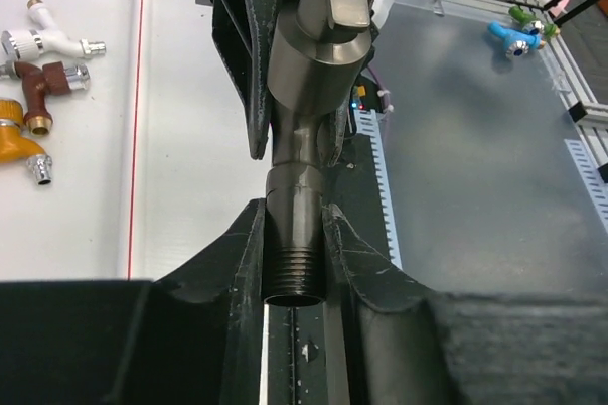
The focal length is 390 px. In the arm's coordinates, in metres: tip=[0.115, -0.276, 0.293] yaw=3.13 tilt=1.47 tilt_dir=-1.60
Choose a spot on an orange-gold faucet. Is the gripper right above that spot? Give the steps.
Orange-gold faucet: at (0, 113)
Spot straight below the gripper: (293, 214)
Error right in the picture ≈ -0.267 m
Error up in the picture ≈ 0.202 m
Picture right, in the arm's axes = (cos(yaw), sin(yaw)) = (cos(3.13), sin(3.13)) = (-1.000, 0.012)
Picture up, in the arm's axes = (-sin(yaw), cos(yaw)) = (-0.012, -1.000)
Move = error right * picture right + error up * picture up = -0.267 * (-1.000, 0.012) + 0.202 * (-0.012, -1.000) = (0.265, -0.205) m
New position = tip + move = (0.115, -0.276) + (0.265, -0.205) = (0.380, -0.481) m
Distance to move = sqrt(0.265^2 + (-0.205)^2) = 0.335 m
Lined up (within 0.02 m)? 0.335 >= 0.02, so no
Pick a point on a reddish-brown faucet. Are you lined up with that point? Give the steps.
Reddish-brown faucet: at (56, 80)
Spot straight below the gripper: (293, 214)
Error right in the picture ≈ -0.233 m
Error up in the picture ≈ 0.262 m
Picture right, in the arm's axes = (cos(yaw), sin(yaw)) = (cos(3.13), sin(3.13)) = (-1.000, 0.012)
Picture up, in the arm's axes = (-sin(yaw), cos(yaw)) = (-0.012, -1.000)
Move = error right * picture right + error up * picture up = -0.233 * (-1.000, 0.012) + 0.262 * (-0.012, -1.000) = (0.230, -0.265) m
New position = tip + move = (0.115, -0.276) + (0.230, -0.265) = (0.345, -0.541) m
Distance to move = sqrt(0.230^2 + (-0.265)^2) = 0.351 m
Lined up (within 0.02 m)? 0.351 >= 0.02, so no
